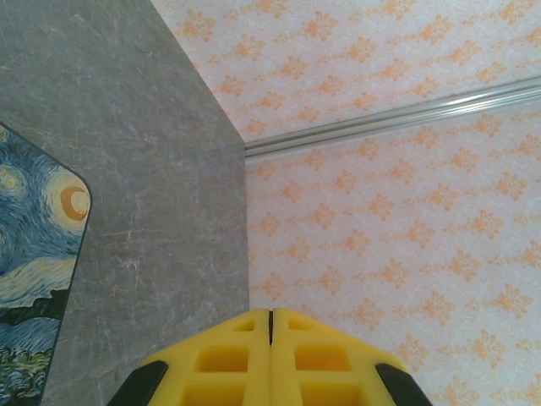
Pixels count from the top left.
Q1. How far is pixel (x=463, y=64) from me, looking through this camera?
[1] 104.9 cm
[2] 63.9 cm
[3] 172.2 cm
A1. 2

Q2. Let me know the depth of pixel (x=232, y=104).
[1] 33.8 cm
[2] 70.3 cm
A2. 2

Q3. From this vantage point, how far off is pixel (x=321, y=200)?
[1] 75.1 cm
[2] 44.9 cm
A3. 1

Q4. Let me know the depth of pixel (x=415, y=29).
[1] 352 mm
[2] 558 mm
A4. 2

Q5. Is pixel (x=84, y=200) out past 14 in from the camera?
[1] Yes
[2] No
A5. 2

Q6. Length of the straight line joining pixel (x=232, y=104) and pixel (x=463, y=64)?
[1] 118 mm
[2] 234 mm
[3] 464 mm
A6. 3

